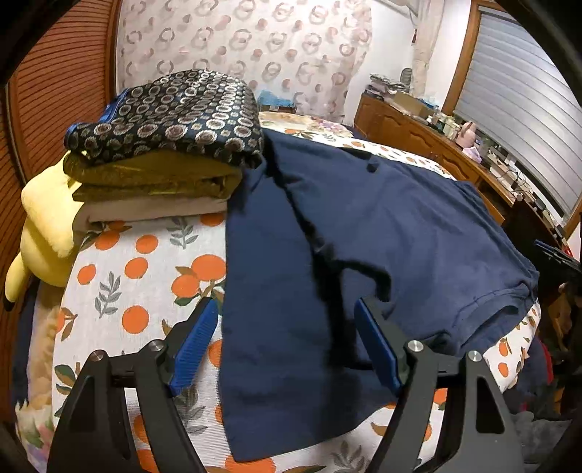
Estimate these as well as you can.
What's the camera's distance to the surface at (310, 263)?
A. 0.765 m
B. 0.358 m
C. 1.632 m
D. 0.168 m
D.
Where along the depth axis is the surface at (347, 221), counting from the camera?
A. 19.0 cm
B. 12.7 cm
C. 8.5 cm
A.
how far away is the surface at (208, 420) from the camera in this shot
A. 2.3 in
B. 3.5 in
B.
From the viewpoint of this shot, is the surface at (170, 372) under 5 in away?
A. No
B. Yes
B.
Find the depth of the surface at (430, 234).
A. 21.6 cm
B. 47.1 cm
A.
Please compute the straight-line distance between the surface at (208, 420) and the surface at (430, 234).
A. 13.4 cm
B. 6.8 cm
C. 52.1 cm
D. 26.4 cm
D.
